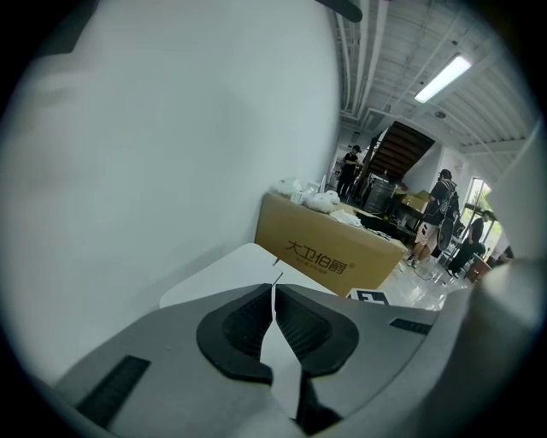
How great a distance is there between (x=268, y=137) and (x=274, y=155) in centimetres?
13.0

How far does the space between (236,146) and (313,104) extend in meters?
1.029

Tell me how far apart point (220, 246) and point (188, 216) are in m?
0.241

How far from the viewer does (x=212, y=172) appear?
0.394 meters

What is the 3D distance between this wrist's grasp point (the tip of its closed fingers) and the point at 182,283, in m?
0.352

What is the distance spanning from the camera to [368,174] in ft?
11.067

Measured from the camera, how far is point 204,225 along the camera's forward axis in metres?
0.447

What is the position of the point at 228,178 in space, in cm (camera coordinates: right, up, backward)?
(-17.2, 15.6, -47.1)

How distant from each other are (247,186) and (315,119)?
1165 millimetres

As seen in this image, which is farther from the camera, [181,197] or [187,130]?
[181,197]

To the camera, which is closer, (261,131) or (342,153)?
(261,131)

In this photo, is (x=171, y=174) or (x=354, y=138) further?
(x=354, y=138)

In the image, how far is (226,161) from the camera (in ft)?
1.408

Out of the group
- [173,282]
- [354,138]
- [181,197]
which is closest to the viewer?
[181,197]

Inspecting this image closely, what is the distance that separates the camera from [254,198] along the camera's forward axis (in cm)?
68.2

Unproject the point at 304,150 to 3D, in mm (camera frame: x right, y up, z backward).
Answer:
(305, 658, -1150)

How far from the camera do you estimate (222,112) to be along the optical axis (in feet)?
1.038

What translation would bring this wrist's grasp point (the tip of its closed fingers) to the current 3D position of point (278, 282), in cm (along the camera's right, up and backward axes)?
(0.8, -16.0, -29.3)

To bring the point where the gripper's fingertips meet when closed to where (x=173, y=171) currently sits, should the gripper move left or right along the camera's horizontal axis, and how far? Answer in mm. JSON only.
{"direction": "left", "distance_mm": 271}

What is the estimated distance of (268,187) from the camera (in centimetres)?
78.3

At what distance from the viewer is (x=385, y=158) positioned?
3.088 metres

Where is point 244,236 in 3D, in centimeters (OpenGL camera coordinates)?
(-17.0, -10.4, -73.1)

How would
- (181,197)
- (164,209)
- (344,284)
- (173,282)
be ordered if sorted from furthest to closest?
1. (344,284)
2. (173,282)
3. (181,197)
4. (164,209)

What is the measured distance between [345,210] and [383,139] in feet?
13.433

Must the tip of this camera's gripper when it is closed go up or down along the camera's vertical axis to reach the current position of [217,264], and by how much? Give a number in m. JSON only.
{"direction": "down", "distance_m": 0.101}

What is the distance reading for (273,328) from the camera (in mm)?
267

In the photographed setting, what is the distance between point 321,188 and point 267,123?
3.088 feet
